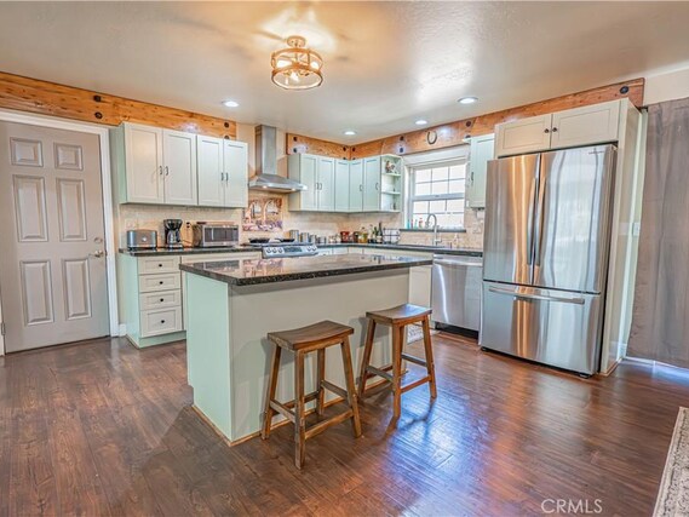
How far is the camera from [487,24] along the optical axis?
2.39m

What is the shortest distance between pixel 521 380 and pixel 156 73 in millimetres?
4015

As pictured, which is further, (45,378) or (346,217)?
(346,217)

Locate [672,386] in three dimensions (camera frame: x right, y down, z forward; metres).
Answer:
(2.52, 0.99, 2.88)

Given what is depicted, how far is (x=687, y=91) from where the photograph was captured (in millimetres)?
3081

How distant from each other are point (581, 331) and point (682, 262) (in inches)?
39.8

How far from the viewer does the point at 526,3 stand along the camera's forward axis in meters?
2.16

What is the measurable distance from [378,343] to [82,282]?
10.0 ft

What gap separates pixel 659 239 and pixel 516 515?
9.31ft

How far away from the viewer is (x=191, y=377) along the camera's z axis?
2358 millimetres

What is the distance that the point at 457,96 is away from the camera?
3.72m

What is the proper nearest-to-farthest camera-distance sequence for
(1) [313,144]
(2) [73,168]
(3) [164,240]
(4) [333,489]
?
(4) [333,489], (2) [73,168], (3) [164,240], (1) [313,144]

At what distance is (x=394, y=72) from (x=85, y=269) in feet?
11.7

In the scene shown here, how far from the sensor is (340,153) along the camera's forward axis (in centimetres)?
601

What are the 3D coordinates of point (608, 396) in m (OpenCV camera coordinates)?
(1.91, 1.00, 2.70)

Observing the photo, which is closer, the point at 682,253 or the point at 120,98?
the point at 682,253

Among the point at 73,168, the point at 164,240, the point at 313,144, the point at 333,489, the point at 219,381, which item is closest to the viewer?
the point at 333,489

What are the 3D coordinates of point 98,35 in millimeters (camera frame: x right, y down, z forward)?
(-1725, -1561, 2435)

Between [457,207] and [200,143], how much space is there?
11.0ft

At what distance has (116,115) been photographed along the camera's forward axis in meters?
3.66

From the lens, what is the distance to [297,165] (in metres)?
5.14

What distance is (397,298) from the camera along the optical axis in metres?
2.84

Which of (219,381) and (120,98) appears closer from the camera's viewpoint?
(219,381)
